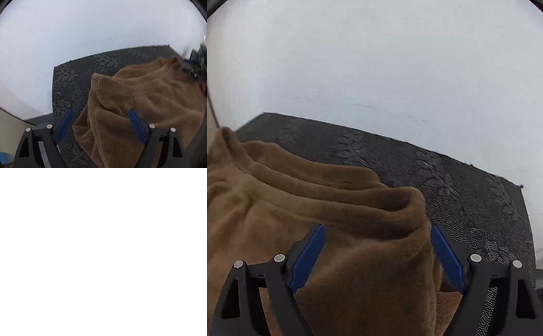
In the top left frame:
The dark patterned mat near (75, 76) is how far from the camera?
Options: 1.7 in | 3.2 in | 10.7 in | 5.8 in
10.7 in
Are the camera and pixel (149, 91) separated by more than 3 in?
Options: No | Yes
Yes
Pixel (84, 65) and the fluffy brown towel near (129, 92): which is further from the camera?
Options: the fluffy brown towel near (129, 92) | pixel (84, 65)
pixel (84, 65)
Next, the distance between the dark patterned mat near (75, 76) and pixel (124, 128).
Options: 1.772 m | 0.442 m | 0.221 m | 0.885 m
0.221 m
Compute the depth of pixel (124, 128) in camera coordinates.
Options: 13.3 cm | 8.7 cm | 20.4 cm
13.3 cm
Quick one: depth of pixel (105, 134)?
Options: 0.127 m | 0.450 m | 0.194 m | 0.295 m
0.127 m
